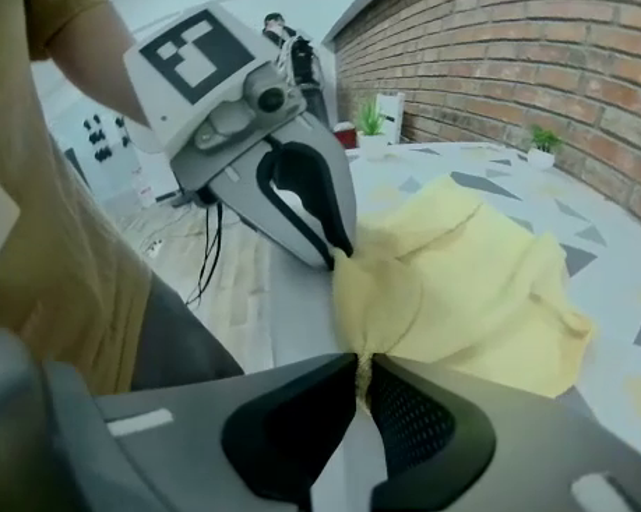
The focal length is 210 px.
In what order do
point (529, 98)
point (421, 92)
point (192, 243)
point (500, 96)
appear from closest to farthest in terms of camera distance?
1. point (529, 98)
2. point (500, 96)
3. point (421, 92)
4. point (192, 243)

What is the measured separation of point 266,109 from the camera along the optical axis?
0.393 ft

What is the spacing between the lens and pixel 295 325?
14.5 centimetres

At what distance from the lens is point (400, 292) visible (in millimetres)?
139

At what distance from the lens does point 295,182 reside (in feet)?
0.584

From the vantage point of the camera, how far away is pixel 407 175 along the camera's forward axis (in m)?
0.299

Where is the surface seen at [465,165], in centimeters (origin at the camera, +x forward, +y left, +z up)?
(31.1, -26.4, 17.4)

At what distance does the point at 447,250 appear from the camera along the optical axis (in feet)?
0.514

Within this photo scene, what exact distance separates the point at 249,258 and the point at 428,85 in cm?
138.8

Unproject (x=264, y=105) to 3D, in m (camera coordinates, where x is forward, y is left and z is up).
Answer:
(0.116, 0.039, 0.093)

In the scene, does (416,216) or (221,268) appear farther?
(221,268)

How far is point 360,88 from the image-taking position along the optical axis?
1.325 metres

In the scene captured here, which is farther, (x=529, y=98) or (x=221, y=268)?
(x=221, y=268)

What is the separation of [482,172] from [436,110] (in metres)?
0.581

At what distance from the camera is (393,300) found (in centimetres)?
13.6

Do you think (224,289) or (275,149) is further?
(224,289)

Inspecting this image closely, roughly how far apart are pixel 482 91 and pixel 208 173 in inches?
29.48

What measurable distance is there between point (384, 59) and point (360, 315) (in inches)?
55.22

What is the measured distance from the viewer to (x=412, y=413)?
6.5 centimetres

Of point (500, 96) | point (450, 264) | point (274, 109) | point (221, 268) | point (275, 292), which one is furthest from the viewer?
point (221, 268)

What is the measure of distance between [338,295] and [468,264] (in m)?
0.108

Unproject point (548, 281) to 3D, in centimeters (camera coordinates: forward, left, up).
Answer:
(11.1, -18.8, -2.3)
